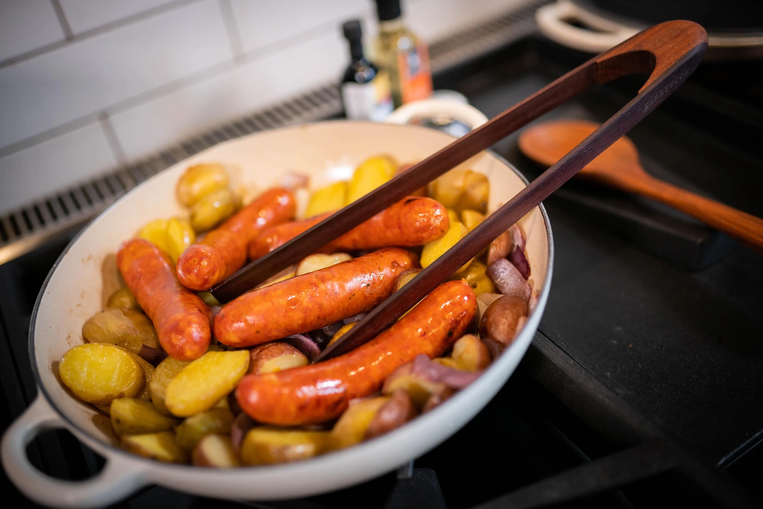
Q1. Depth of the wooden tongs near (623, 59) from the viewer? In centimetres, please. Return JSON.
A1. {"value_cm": 38.4}

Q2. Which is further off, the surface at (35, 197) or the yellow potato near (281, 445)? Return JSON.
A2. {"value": "surface at (35, 197)"}

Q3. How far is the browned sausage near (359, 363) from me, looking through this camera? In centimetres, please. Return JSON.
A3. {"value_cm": 32.6}

